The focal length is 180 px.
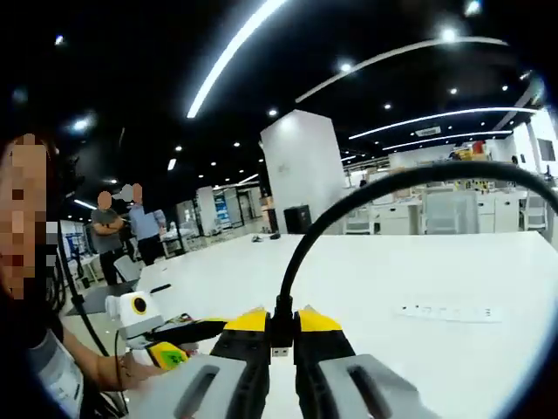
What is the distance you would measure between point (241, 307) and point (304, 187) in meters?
2.638

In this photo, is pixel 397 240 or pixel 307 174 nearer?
pixel 397 240

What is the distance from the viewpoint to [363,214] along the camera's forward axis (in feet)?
7.793

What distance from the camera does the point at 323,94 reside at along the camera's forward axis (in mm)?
2867

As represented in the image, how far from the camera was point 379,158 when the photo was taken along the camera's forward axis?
216.35 inches

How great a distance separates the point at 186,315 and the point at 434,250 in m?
0.930

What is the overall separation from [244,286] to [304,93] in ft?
9.962

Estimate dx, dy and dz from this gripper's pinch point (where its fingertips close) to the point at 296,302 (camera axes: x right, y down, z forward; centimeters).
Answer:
(3.1, 17.5, 36.6)

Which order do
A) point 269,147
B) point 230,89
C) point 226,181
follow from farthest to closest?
point 226,181, point 269,147, point 230,89

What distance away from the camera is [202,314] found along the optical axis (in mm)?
481

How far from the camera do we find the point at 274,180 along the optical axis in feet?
11.265

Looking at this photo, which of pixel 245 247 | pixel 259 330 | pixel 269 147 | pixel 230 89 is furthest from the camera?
pixel 269 147

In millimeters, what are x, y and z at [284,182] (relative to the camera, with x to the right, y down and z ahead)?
(59, -716, 3250)

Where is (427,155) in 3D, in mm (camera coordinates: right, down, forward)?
(5162, -2342, 4679)

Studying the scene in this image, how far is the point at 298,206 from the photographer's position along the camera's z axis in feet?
9.198

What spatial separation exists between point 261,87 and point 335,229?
108.23 inches

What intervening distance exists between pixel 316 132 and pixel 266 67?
4.756 ft

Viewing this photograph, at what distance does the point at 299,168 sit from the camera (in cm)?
297.3

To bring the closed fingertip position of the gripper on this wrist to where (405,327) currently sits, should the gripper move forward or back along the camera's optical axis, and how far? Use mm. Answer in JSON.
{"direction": "forward", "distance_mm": 139}

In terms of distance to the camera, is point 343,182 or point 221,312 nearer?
point 221,312

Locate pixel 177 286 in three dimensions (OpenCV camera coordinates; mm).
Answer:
(-486, 302, 728)

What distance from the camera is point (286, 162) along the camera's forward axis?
10.292 ft

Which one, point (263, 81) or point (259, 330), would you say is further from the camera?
point (263, 81)

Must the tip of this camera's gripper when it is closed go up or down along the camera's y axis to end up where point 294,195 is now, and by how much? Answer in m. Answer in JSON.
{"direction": "up", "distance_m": 0.520}

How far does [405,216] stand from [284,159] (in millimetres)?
2191

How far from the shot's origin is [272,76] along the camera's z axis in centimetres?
228.4

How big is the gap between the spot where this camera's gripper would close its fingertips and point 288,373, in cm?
23.5
